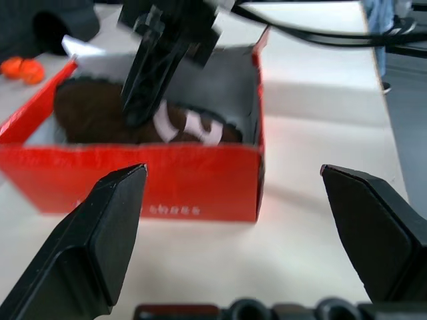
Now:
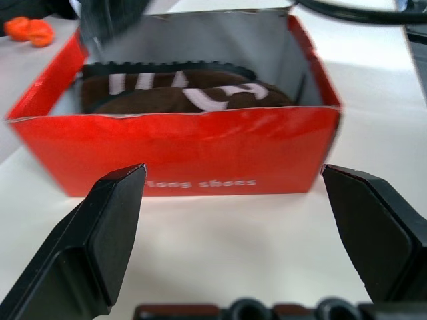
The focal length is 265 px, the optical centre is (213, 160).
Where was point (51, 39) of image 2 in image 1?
[41, 77]
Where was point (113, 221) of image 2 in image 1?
on the gripper
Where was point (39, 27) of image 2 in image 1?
[31, 65]
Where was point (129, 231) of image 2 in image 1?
on the gripper
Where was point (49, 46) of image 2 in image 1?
[39, 83]
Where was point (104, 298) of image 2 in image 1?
on the gripper
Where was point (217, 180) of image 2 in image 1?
[169, 210]
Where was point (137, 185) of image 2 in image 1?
on the gripper
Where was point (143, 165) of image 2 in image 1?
on the gripper
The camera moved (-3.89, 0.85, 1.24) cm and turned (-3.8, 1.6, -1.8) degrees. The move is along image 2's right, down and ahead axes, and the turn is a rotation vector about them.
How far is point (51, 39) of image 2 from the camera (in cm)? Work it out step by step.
In image 1: (41, 77)
Lens distortion: small
Without the rotation = (41, 77) rotated by (3.8, -1.6, 1.8) degrees = (29, 50)
Parallax in x = 29 − 51 = -22 px
Pixels from centre = 29 − 213 = -184 px
Depth = (focal length × move right − pixels from centre × move ahead) ÷ parallax = (265 × (-3.89) − (-184) × 1.24) ÷ (-22) = (-1030.85 − (-228.16)) ÷ (-22) = -802.69 ÷ (-22) = 36.5 cm
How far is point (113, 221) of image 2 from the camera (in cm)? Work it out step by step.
In image 1: it moves with the camera, so can't triangulate
Estimated depth ≈ 7.1 cm
